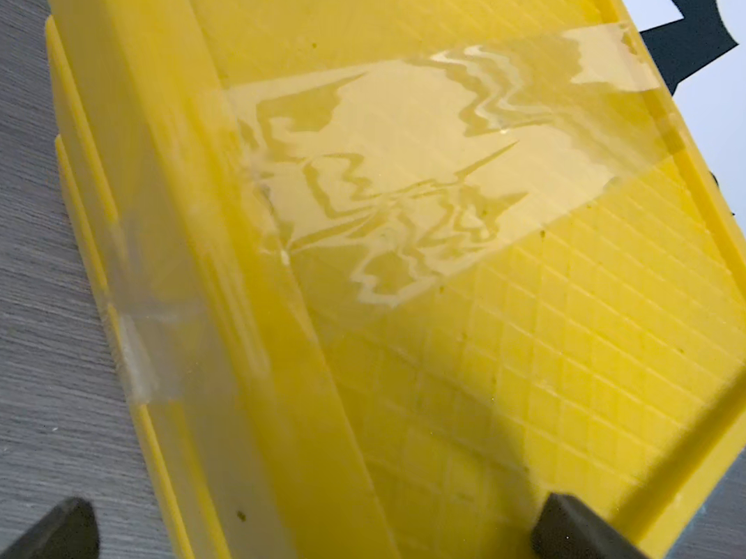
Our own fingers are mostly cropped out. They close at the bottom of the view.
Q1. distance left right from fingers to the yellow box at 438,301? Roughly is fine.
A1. Right 0.03 m.

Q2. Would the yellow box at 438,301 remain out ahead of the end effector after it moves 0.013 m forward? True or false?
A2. True.

